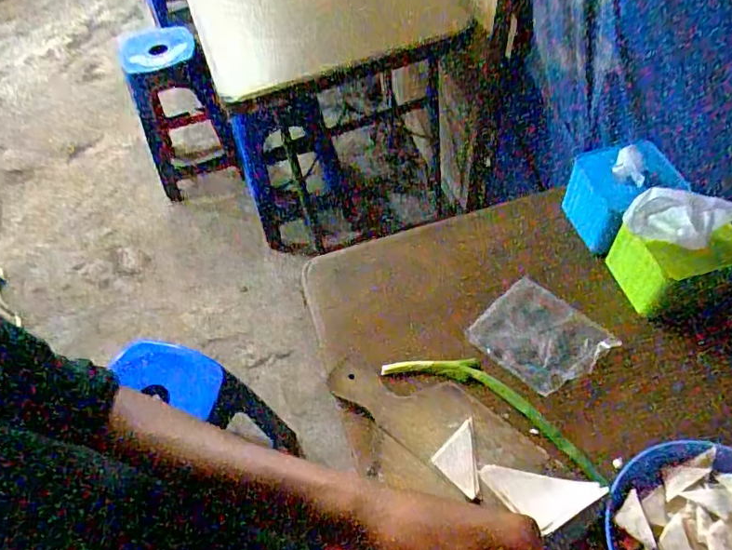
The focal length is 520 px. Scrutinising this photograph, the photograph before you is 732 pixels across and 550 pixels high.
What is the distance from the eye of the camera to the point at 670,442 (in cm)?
58.3

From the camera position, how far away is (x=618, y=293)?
2.379 feet

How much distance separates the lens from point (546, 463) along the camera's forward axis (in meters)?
0.595

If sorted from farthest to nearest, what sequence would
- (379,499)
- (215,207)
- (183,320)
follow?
(215,207) → (183,320) → (379,499)

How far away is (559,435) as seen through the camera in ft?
2.024

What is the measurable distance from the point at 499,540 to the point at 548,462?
39.0 cm

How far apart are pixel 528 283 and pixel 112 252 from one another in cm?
157.5

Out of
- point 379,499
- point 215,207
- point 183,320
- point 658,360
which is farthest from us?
point 215,207

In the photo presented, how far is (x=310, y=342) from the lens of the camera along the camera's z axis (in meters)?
1.500

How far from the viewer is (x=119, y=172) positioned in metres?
2.056

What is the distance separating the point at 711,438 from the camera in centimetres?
58.5

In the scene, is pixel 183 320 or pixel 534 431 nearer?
pixel 534 431

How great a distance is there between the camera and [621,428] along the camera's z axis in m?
0.614

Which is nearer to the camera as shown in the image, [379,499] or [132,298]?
[379,499]

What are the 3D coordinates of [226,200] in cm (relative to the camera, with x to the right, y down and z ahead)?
(-48.8, -25.6, 188.1)

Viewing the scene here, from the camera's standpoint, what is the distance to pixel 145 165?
6.781 ft

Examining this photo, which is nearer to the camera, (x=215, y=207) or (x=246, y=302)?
(x=246, y=302)

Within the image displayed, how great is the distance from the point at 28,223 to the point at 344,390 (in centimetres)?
185.7

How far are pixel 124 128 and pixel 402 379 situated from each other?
1.869 metres

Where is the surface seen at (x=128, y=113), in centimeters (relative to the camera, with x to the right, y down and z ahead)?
(-90.5, -61.1, 208.7)

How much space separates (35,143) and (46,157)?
0.099 meters

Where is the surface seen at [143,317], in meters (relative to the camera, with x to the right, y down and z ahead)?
(-0.740, 0.147, 1.759)

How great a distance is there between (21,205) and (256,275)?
108.2cm
